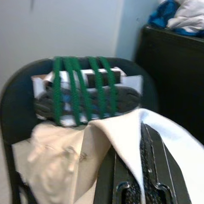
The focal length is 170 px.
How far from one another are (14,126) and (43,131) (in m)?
0.072

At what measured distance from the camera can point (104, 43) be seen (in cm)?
55.5

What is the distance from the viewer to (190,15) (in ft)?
1.878

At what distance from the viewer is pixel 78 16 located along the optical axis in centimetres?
57.3

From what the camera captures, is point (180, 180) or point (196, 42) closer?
point (180, 180)

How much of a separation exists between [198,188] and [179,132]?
32 mm

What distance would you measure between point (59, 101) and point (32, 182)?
18.6 cm

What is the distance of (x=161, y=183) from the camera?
0.062m

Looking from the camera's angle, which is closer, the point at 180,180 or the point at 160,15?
the point at 180,180

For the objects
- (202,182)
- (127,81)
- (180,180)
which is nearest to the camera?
(180,180)

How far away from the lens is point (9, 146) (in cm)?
43.6

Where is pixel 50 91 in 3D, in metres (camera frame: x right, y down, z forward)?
(-0.121, -0.026, 0.411)

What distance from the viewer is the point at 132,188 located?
0.208ft

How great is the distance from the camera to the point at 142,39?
615 mm

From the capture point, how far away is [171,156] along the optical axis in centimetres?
7.3

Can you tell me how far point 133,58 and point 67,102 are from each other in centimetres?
34.7

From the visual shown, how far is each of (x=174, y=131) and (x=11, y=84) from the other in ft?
1.310

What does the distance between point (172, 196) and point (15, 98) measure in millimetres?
427

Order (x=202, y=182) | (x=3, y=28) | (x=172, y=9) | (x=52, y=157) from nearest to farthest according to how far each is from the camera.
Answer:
(x=202, y=182), (x=52, y=157), (x=172, y=9), (x=3, y=28)

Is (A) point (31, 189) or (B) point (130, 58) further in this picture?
(B) point (130, 58)

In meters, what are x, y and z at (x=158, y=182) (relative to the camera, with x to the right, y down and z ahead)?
(0.021, 0.030, 0.062)

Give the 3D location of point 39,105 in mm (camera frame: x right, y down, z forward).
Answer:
(-149, 9, 417)

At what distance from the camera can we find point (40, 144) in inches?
15.31
